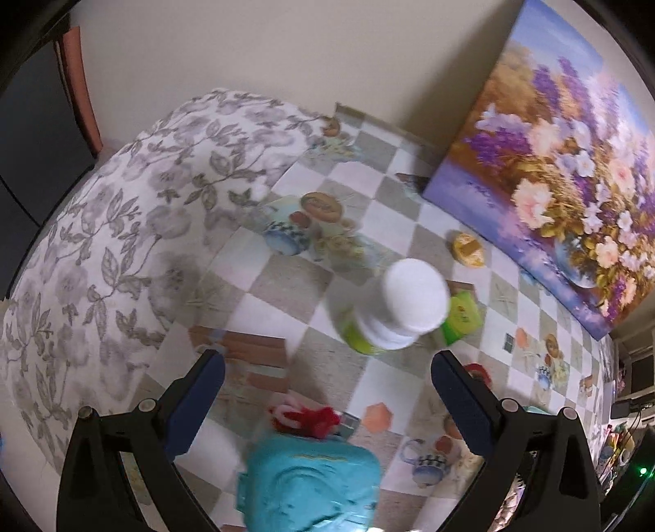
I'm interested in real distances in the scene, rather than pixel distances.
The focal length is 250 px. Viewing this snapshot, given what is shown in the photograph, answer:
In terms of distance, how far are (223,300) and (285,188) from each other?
0.511 feet

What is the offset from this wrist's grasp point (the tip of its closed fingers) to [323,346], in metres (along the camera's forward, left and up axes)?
(0.096, 0.002, -0.026)

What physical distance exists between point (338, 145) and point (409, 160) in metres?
0.11

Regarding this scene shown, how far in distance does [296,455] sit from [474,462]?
236mm

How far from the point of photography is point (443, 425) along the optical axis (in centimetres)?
21.2

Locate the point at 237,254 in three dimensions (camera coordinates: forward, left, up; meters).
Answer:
(0.245, 0.091, 0.027)

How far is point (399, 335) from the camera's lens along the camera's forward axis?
0.517 feet

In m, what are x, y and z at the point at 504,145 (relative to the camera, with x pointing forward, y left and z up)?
(0.230, -0.231, 0.175)

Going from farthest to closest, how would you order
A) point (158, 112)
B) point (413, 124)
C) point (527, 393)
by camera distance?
1. point (158, 112)
2. point (413, 124)
3. point (527, 393)

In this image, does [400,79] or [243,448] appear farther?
[400,79]

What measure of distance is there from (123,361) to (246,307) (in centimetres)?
14.5

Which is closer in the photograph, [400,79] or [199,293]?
[199,293]

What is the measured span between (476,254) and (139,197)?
45.1cm

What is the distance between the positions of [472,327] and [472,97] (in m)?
0.34

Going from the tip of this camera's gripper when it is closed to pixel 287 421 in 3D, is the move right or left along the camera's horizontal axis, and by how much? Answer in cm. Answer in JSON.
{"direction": "left", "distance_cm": 2.8}

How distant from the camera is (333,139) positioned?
35.0cm

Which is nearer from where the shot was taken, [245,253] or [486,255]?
[245,253]

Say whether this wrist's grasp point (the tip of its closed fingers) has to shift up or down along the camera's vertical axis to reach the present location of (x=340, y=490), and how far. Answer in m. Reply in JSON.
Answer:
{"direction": "down", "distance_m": 0.085}

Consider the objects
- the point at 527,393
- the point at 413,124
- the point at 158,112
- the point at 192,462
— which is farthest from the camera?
the point at 158,112

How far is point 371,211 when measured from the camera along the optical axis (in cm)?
30.1

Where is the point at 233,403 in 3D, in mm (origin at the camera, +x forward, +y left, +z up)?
(190, 81, -107)

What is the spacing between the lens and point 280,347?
8.62 inches

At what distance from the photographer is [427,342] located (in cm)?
24.7

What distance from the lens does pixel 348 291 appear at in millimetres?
253

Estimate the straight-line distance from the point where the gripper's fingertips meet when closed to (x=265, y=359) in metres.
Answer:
0.10

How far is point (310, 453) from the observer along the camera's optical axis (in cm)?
11.8

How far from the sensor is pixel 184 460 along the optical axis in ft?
0.51
